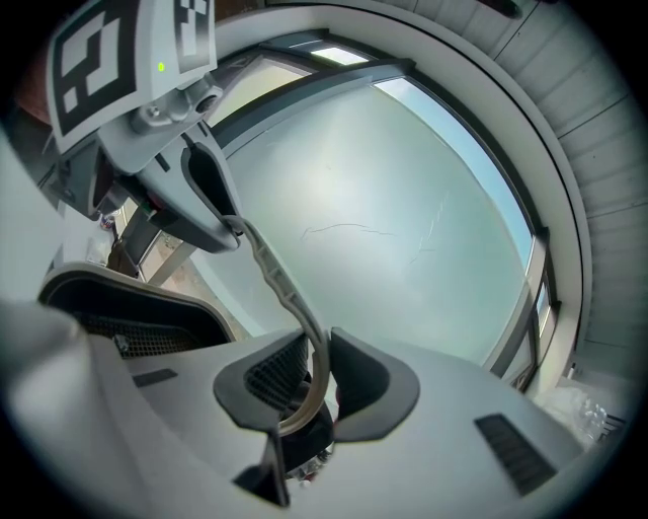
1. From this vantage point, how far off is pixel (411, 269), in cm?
49.4
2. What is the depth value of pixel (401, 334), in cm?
47.4
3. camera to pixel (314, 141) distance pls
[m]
0.531
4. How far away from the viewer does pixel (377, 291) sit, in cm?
48.3
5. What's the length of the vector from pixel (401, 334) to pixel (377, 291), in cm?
18.8
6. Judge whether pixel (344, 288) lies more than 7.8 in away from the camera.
yes
